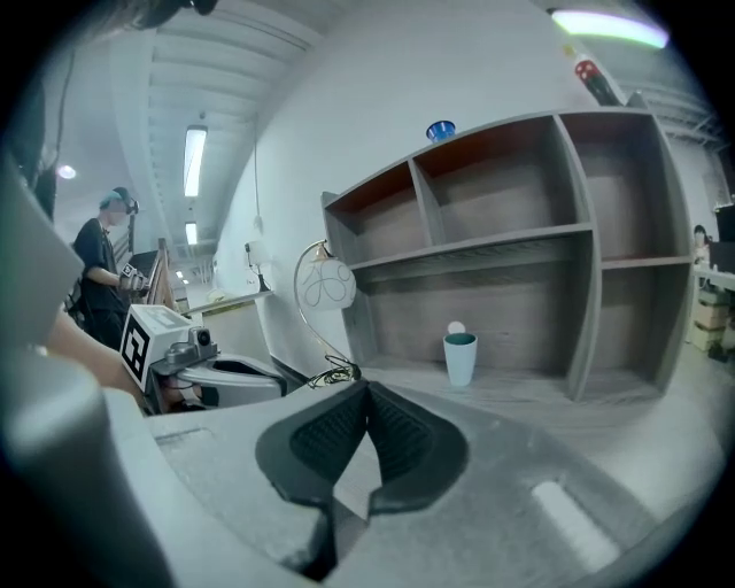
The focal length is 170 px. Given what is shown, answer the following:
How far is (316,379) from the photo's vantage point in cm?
49.6

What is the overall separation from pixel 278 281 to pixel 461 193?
1.200 metres

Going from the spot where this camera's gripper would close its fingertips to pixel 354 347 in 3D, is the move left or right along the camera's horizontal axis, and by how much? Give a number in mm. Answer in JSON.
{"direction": "left", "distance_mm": 43}

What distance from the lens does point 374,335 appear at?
664 millimetres

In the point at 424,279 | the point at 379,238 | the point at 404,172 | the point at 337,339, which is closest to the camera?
the point at 404,172

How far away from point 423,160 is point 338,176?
44.1cm

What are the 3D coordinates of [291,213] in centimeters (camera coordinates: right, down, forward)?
(-45.1, -47.1, 90.5)

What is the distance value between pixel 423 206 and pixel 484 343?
0.391m

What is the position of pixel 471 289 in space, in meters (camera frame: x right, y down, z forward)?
(0.270, -0.011, 0.417)

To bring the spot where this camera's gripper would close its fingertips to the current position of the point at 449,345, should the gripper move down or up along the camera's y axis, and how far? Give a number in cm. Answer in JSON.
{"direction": "down", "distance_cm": 6.7}

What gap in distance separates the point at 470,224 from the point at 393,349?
0.482 m

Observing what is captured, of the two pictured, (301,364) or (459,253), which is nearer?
(459,253)

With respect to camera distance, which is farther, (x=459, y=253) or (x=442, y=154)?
(x=459, y=253)

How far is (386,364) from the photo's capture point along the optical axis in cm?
57.1

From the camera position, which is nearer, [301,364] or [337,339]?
[337,339]

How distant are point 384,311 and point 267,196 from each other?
123.7 centimetres

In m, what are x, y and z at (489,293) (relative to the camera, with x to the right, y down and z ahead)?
(0.308, -0.001, 0.388)

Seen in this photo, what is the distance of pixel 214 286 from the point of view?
4.065 m

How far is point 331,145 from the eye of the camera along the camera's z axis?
62.0 cm

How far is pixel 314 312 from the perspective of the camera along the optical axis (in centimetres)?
90.3

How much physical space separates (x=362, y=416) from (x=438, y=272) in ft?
1.421

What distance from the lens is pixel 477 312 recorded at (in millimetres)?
418

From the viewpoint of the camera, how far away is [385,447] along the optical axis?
0.082 metres

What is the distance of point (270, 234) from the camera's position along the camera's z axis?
113.4 centimetres

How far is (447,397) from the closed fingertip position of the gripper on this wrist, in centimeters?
36.6

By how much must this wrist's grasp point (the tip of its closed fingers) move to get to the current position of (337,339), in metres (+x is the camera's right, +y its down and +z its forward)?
(-0.148, 0.169, 0.716)

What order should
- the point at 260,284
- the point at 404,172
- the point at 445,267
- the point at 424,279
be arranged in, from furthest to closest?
the point at 260,284 > the point at 424,279 > the point at 445,267 > the point at 404,172
